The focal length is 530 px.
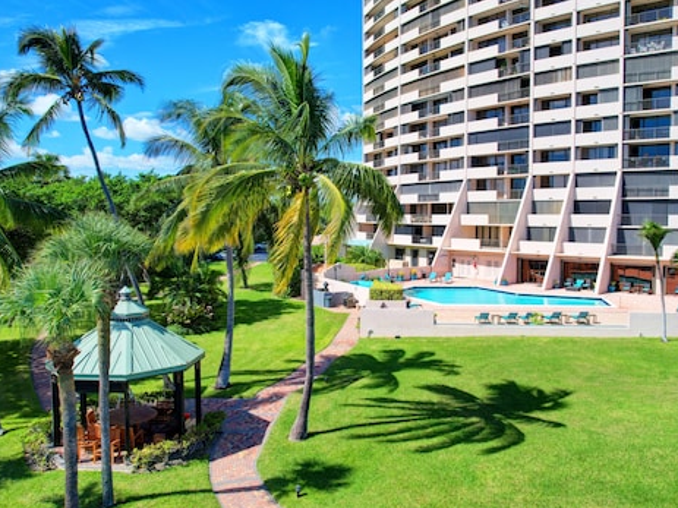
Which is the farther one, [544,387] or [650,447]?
[544,387]

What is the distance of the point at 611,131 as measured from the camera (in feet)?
132

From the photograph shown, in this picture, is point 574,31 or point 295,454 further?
point 574,31

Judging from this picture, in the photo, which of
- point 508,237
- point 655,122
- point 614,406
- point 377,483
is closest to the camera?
point 377,483

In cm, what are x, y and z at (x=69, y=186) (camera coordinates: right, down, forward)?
(-2843, -715, 5795)

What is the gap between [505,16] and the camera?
155 ft

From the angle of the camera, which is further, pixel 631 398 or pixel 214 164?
pixel 214 164

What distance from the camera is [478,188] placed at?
49.4m

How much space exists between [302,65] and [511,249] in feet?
109

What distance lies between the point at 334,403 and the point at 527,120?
119 ft

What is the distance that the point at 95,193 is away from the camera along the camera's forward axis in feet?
164

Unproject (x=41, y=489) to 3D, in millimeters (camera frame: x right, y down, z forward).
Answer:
(-6888, 5488, 12806)

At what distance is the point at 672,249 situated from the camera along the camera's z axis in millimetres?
37142

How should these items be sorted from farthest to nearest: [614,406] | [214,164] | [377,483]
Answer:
1. [214,164]
2. [614,406]
3. [377,483]

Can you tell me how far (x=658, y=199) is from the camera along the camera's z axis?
38.4m

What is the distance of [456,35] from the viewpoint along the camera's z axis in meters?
49.9

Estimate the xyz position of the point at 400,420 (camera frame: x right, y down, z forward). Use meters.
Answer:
(1.86, 4.98, 15.70)

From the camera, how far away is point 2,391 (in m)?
20.5

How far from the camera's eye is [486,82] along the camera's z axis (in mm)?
47367

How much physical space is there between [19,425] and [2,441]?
1.34 metres

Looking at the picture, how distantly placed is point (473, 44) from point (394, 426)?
43.2 metres

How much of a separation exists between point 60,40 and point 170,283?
14.7 m

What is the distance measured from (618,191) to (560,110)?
8.39m
